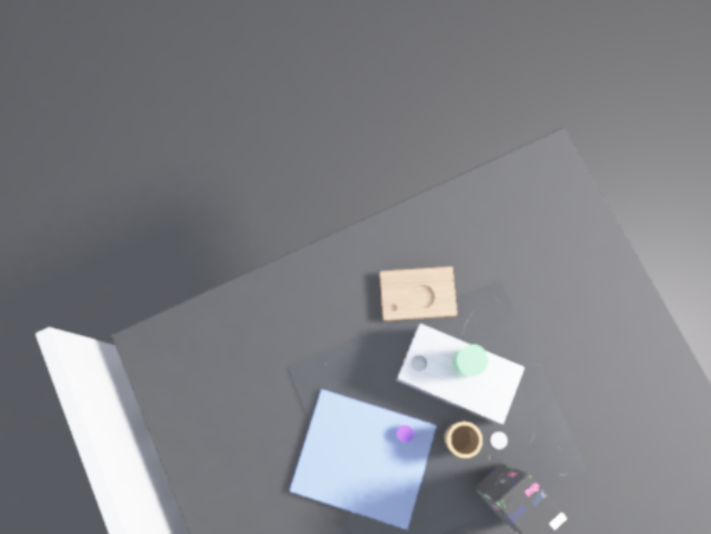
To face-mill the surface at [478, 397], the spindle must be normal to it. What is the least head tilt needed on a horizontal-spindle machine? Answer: 90°
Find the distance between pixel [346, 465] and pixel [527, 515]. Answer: 296 millimeters
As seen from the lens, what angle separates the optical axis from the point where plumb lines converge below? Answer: 12°
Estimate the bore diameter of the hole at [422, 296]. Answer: 39 millimeters
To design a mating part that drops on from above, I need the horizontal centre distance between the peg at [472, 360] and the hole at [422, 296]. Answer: 124 millimeters
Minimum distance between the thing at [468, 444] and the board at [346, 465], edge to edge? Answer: 17 millimeters
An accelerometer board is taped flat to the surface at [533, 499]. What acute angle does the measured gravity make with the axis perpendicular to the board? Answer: 0°
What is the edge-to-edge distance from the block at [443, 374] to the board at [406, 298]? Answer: 16 millimeters
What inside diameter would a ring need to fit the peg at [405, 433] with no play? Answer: 26 millimeters
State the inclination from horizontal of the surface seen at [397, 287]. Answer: 0°
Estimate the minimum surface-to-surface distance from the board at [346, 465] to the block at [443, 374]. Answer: 40 millimeters
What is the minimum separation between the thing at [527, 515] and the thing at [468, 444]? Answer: 45 millimeters
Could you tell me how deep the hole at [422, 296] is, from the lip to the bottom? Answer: 6 millimeters
